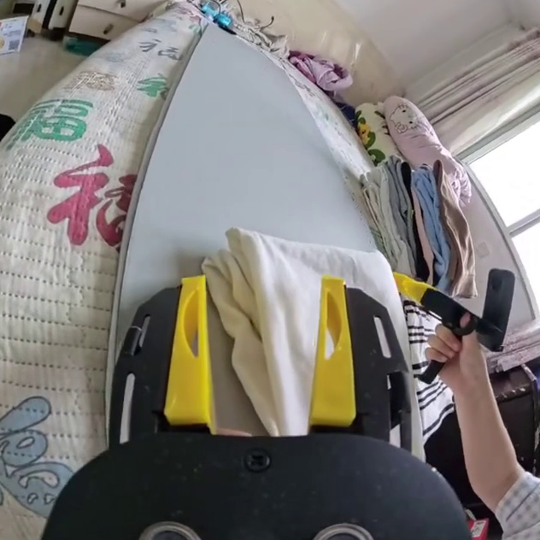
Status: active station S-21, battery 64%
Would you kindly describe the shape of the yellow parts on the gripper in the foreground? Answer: They are long, upright fingers, each with a narrow opening in it.
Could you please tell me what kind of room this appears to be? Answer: It appears to be a bedroom, with a bed beside a window.
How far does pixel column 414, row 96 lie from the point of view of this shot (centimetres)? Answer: 167.3
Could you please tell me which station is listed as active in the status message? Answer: The active station is S-21.
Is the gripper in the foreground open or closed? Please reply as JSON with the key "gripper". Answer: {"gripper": "open"}
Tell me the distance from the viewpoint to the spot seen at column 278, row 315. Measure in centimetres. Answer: 17.9
